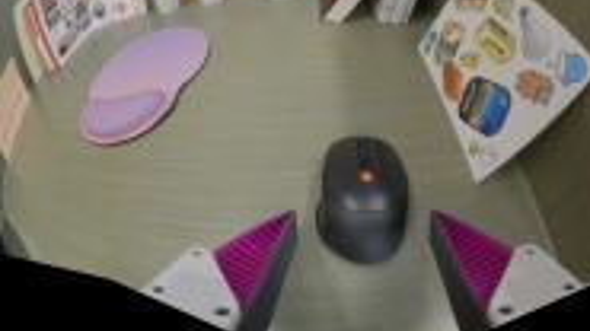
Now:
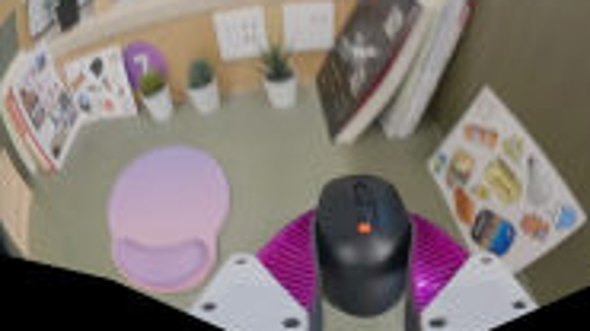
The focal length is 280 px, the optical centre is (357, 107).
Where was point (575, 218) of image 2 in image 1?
[585, 67]
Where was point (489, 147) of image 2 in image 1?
[479, 11]
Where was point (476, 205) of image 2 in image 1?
[465, 75]
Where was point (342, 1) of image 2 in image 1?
out of view
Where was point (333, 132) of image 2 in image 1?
[323, 12]
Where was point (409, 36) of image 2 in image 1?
out of view
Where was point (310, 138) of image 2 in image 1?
[301, 19]
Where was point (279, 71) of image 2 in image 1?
out of view
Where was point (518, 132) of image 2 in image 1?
out of view
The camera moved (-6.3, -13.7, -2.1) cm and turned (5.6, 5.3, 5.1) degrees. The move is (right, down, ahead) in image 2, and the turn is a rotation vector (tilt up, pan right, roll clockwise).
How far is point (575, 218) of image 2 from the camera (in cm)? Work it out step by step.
Same point in image 1: (585, 67)
Lens distortion: too large to triangulate
Depth ≈ 19.0 cm
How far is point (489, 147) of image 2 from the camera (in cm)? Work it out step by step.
Same point in image 1: (479, 11)
Lens distortion: too large to triangulate
Depth ≈ 31.1 cm
